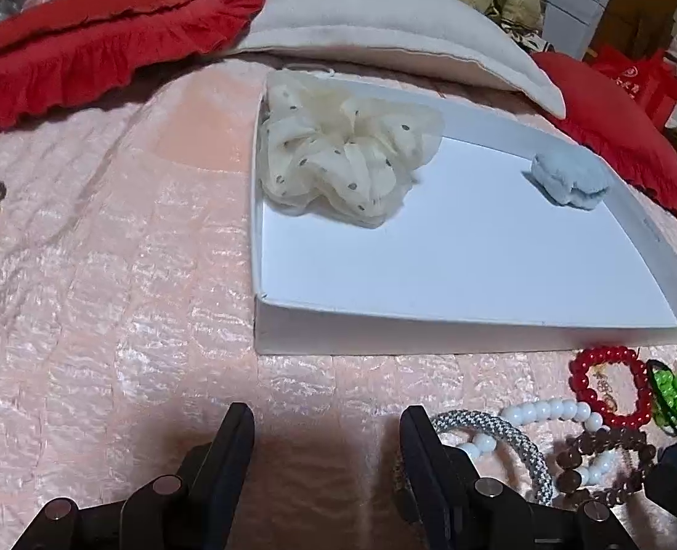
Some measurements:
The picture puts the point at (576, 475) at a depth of 0.112 m.
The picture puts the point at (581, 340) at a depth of 0.158 m.
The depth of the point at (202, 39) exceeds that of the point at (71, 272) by 0.120 m.
